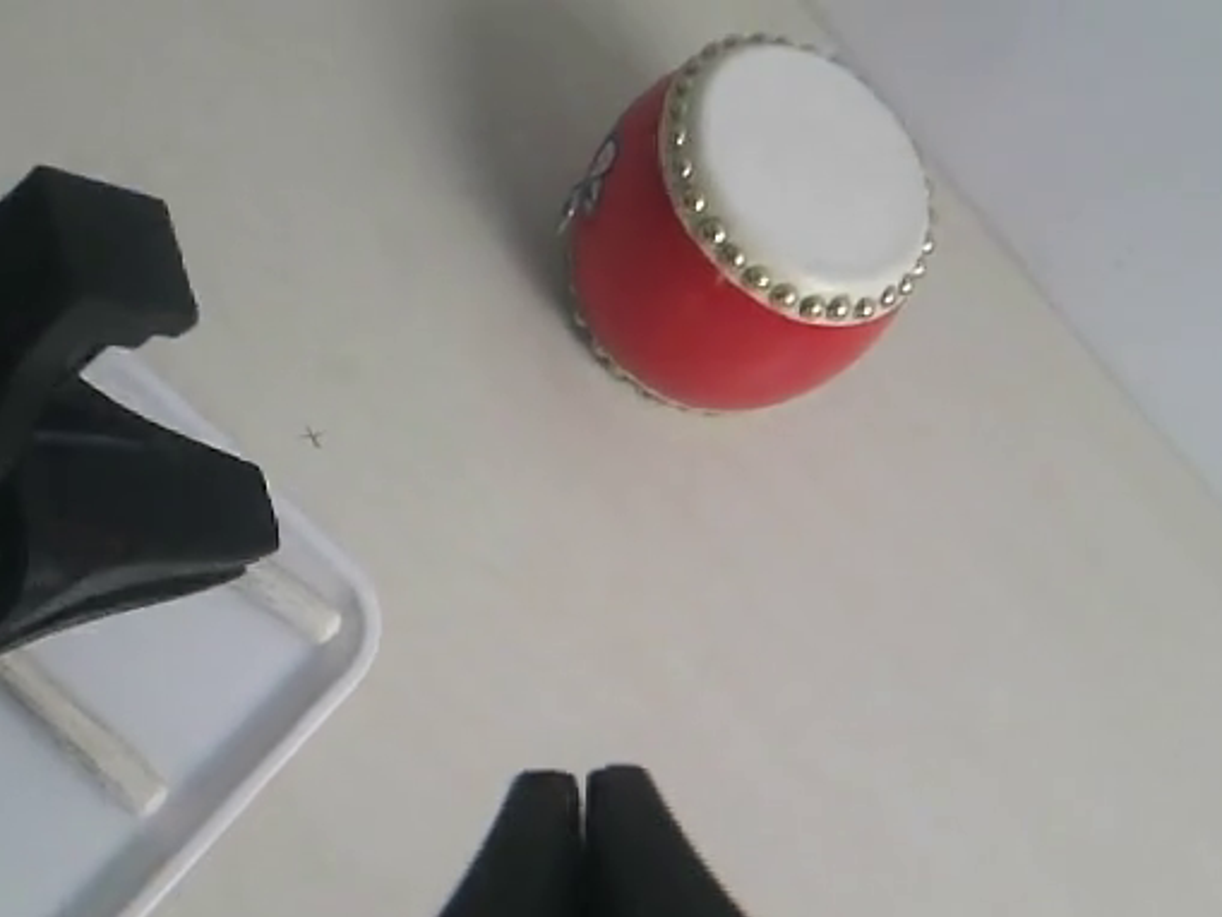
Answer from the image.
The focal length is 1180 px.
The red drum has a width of 149 mm.
